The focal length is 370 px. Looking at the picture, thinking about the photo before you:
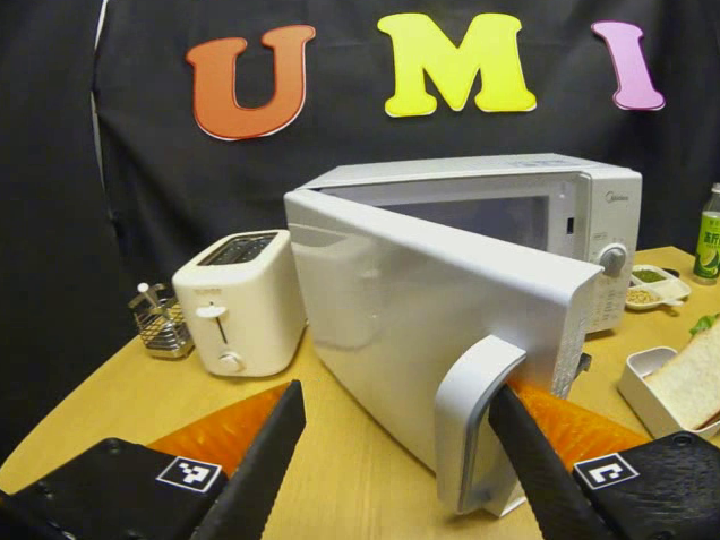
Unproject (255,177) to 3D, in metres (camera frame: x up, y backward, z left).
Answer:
(0.225, -0.749, 0.235)

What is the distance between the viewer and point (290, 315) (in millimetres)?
485

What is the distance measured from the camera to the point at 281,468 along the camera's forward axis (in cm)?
10.9

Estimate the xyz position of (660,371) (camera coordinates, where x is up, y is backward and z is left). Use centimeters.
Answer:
(-12.8, -25.3, -28.8)

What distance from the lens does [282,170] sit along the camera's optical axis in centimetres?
74.6

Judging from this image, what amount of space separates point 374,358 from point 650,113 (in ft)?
3.13

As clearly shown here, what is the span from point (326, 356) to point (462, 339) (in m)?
0.26

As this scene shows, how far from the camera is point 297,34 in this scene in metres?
0.64

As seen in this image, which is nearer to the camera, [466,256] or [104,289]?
[466,256]

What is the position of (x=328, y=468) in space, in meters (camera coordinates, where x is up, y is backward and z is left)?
(-0.211, -0.291, 0.035)

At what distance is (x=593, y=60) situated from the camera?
1.981 ft

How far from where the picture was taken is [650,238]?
2.398ft

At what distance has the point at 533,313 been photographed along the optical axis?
0.409 feet

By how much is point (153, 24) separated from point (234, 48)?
283mm

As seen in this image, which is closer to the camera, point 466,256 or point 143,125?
point 466,256

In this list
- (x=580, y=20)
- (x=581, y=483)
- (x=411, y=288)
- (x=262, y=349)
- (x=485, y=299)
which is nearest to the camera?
(x=581, y=483)

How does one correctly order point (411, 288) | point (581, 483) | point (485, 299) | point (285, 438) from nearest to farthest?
point (581, 483) < point (285, 438) < point (485, 299) < point (411, 288)

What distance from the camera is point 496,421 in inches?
5.16

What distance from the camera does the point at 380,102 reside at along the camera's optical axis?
0.70 meters

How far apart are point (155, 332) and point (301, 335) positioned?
225mm

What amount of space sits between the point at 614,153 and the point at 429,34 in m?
0.56

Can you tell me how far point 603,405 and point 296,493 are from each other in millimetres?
321
